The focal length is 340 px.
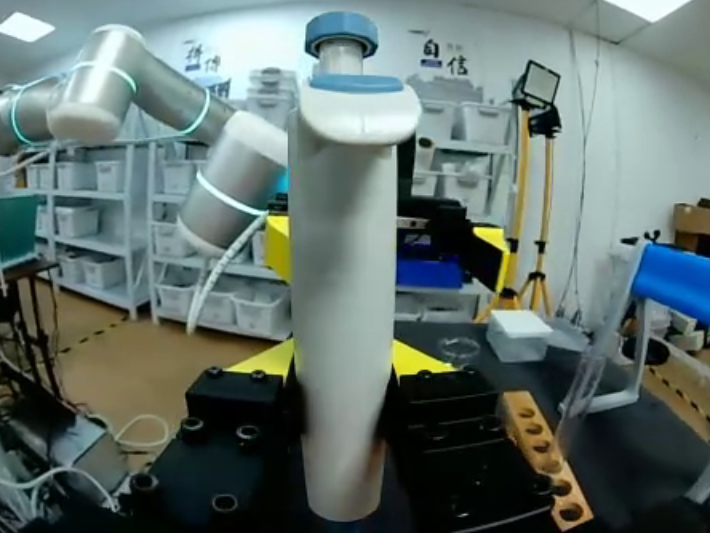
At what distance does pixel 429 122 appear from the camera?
5.888ft

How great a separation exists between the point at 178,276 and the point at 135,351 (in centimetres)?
79.4

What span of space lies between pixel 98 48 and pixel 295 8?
249.9cm

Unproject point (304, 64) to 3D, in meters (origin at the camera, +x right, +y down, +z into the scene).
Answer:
(-0.381, -1.519, 2.217)

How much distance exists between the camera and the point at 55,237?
2202 mm

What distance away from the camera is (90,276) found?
2289 millimetres

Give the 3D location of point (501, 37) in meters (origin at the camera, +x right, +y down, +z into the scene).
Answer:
(1.186, -1.745, 2.022)

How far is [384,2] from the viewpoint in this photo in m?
2.041

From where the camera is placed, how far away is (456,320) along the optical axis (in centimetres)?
221.1

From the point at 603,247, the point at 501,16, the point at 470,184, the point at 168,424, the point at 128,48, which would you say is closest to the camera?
the point at 128,48

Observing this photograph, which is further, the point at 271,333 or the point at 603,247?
the point at 603,247

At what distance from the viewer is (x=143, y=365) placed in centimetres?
166.2

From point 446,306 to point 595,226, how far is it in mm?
1461

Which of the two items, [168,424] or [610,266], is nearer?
[168,424]

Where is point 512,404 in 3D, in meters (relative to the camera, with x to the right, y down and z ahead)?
(0.178, 0.162, 0.334)

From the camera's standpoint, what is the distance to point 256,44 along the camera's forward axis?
2.201 metres

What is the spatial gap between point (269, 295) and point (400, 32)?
2.161 m

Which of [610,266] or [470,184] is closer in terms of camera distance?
[470,184]

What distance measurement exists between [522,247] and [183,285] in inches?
99.57

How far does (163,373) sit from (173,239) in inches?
35.39

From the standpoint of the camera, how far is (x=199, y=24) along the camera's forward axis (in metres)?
2.184

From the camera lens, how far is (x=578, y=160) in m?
2.170

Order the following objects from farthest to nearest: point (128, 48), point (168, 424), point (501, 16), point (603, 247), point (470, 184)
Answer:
point (603, 247) → point (501, 16) → point (470, 184) → point (168, 424) → point (128, 48)
